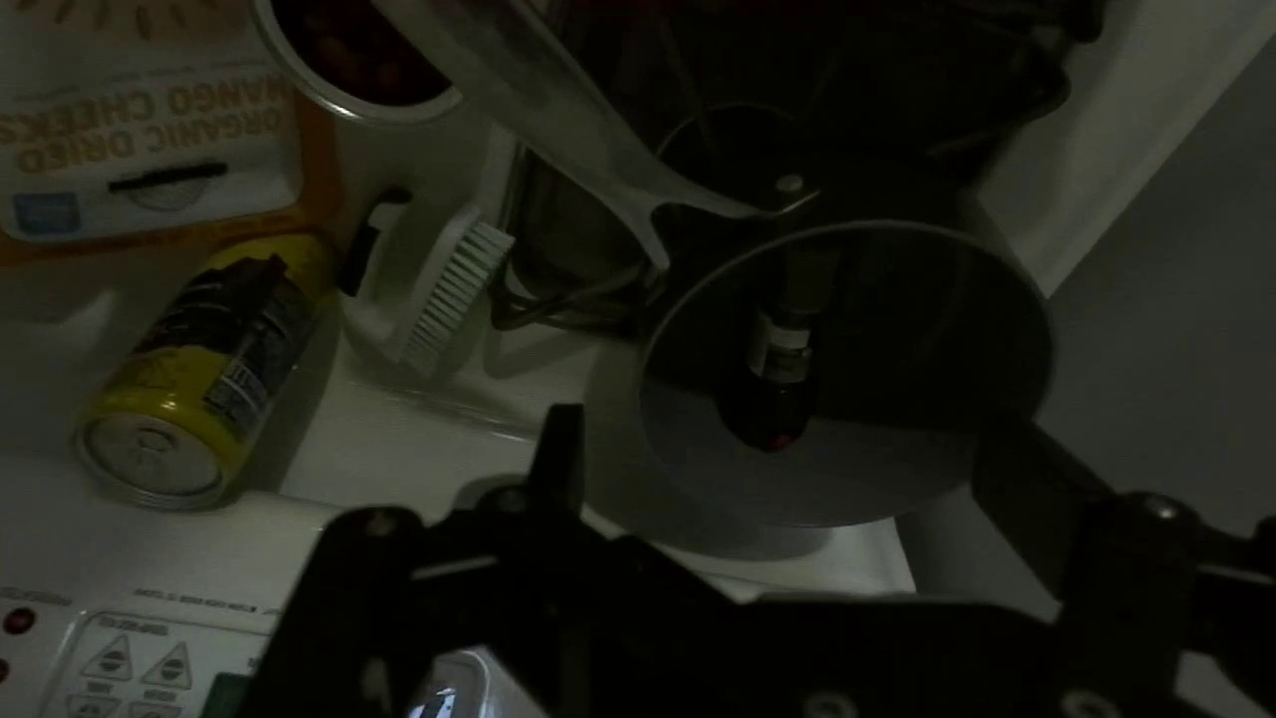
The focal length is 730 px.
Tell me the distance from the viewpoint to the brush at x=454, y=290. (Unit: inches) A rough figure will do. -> About 14 in.
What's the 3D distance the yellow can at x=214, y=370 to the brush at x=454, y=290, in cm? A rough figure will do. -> About 11 cm.
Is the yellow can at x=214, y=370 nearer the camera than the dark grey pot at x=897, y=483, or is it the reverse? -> The yellow can.
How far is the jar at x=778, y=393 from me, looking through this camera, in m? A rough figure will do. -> About 0.37 m.
